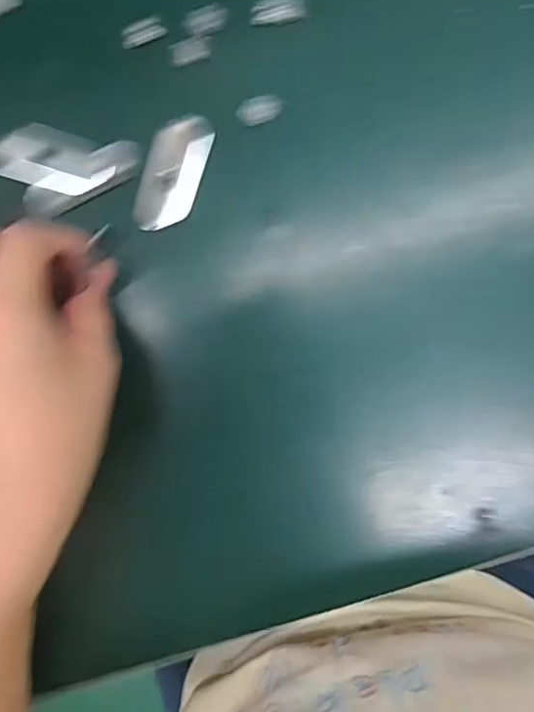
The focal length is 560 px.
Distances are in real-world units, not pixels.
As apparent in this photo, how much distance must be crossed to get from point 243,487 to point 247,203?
0.26 meters

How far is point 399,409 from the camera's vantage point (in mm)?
525

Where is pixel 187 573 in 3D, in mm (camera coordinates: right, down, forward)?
(-71, 195, 496)

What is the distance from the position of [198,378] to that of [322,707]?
1.016ft

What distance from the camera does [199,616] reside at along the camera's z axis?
49.4 cm

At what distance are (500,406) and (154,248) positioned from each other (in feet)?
1.06

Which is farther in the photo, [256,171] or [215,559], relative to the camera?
[215,559]

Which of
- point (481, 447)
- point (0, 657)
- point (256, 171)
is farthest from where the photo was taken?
point (481, 447)

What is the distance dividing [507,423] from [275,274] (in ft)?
0.78

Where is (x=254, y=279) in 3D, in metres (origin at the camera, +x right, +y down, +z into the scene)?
(-0.011, -0.067, 0.495)

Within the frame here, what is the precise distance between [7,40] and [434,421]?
1.406 ft

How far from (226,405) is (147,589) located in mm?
175

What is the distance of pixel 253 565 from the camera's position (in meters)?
0.52

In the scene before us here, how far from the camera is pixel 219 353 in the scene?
50.9cm

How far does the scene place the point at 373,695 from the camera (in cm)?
24.9

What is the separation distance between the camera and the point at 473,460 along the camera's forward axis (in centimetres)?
50.9

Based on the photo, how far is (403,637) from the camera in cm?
28.9

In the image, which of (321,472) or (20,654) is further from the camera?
(321,472)

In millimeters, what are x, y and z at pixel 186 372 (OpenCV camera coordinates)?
(-73, 15, 506)

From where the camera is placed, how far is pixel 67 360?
0.21 m

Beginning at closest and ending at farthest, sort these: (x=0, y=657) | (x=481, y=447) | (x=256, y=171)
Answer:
(x=0, y=657) → (x=256, y=171) → (x=481, y=447)

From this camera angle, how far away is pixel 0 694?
0.801 ft
